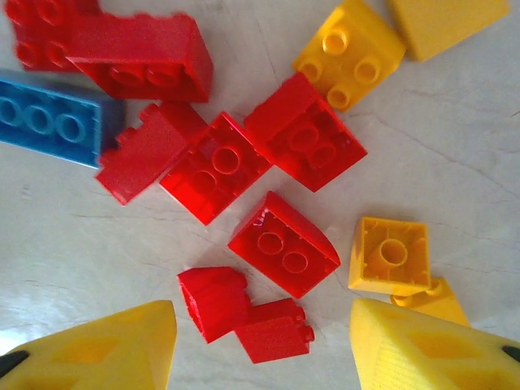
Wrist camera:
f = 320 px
### how far apart the yellow lego @ column 354, row 52 and the red lego @ column 277, row 240
[mm] Roughly is fine.
approx 88 millimetres

### Do you know how wide the red lego @ column 277, row 240 is in mm? Roughly is fine.
35 millimetres, roughly.

### In the real world, how long is the red lego @ column 277, row 240 in mm? Roughly is fine.
My estimate is 49 millimetres.

### closer to camera: the yellow lego @ column 354, row 52 or the red lego @ column 277, row 240?
It's the yellow lego.

